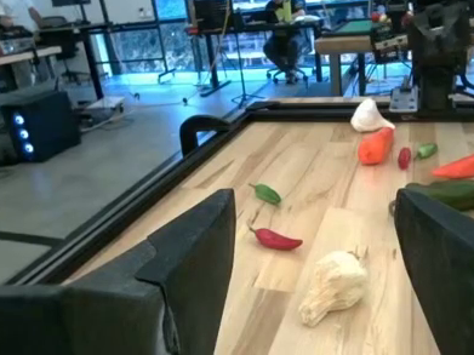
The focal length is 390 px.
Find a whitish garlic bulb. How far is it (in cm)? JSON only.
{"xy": [338, 282], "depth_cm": 30.6}
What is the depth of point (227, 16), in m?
4.15
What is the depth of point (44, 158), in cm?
313.7
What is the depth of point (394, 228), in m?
0.41
